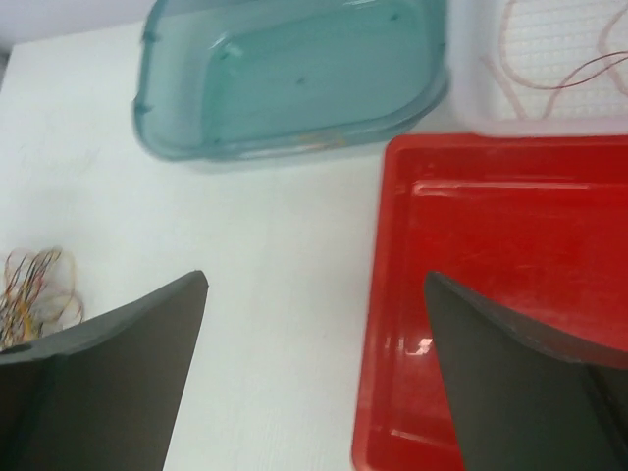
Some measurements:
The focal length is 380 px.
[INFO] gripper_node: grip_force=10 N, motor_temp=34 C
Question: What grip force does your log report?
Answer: 10 N

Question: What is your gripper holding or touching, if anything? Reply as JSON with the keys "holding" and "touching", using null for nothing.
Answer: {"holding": null, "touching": null}

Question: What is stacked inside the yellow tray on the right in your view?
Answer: The tray is red, and it looks empty.

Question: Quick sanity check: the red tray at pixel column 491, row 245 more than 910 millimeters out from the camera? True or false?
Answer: false

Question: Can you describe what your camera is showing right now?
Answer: My dark gripper fingers are over a white surface with a red tray, a teal container, a white container with thin wires in it, and a tangle of wires off to the left.

